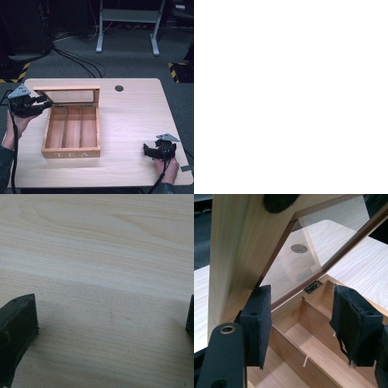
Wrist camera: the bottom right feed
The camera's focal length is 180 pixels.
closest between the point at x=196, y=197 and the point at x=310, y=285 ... the point at x=310, y=285
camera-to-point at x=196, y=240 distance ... 176 centimeters
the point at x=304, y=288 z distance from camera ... 30 centimeters
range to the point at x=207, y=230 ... 193 centimeters
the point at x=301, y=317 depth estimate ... 33 centimeters
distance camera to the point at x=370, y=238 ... 63 centimeters
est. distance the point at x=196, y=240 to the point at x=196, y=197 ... 49 centimeters
